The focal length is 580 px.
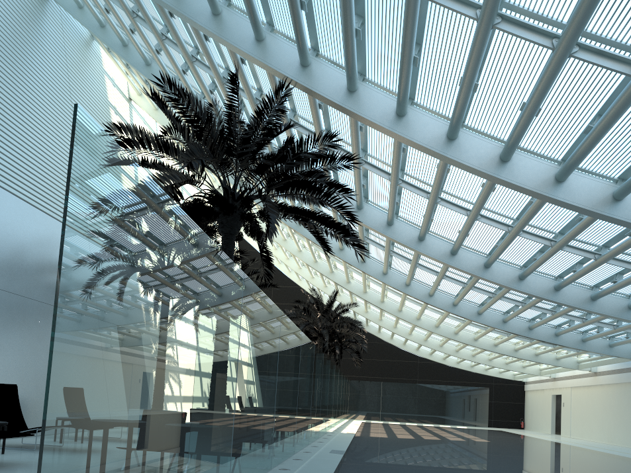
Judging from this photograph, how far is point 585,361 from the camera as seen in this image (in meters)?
25.2

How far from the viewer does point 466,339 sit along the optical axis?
88.2ft

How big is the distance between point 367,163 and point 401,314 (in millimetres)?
15212

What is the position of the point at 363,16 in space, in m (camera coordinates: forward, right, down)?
(9.25, 0.70, -3.17)

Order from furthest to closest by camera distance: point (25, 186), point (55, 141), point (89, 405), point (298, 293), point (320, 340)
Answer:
point (298, 293), point (320, 340), point (55, 141), point (25, 186), point (89, 405)

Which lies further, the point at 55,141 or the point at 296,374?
the point at 55,141

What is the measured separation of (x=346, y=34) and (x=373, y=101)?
5.32 feet

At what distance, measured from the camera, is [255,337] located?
763 cm

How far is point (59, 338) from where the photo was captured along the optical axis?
9.51 feet

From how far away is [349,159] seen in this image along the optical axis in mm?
10752

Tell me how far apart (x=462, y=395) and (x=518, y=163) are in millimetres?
30025

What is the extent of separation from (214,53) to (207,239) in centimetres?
981

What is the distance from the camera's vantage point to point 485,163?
10008 millimetres

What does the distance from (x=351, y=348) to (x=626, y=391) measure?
17730 mm

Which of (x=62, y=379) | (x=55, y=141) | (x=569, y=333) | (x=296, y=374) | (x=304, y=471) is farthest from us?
(x=569, y=333)

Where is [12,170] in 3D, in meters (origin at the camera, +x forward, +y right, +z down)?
(14.62, -7.36, -1.56)

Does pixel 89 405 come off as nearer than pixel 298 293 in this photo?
Yes

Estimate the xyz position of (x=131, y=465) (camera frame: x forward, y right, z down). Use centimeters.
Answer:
(368, -124, 152)

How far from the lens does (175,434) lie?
14.9 ft

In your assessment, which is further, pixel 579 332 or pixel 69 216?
pixel 579 332

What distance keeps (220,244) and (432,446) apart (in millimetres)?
22442

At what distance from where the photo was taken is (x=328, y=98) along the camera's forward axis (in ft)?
34.8

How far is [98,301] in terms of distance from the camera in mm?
3317
